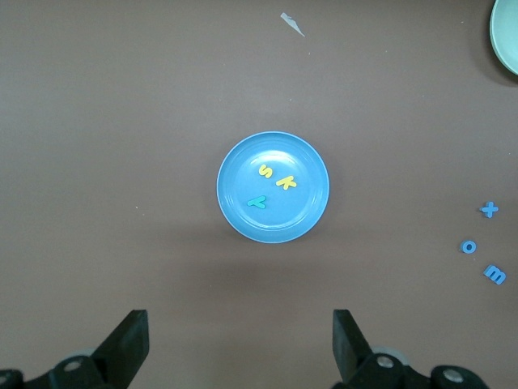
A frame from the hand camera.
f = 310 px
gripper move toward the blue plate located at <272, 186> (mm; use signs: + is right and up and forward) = [+29, +47, +410]
